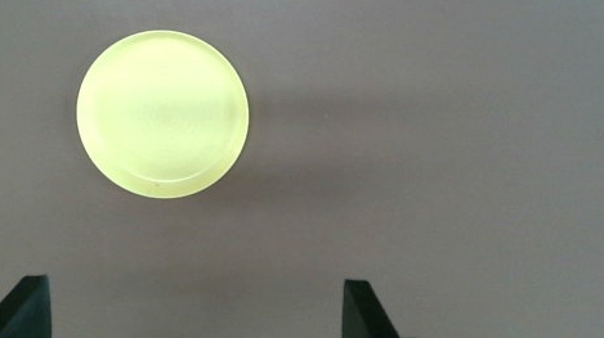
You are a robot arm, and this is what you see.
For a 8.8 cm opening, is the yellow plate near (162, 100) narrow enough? nope
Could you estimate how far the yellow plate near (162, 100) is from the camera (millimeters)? ~553 mm
